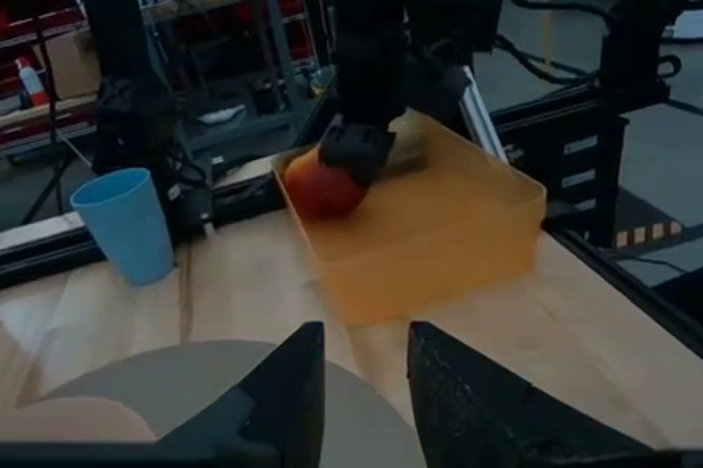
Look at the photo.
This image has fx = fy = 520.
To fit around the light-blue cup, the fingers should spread 7.0 cm.
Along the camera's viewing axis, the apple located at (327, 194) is 52.3 cm out.
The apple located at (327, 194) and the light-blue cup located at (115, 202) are 20.4 cm apart.
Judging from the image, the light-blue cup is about 12.0 cm long.
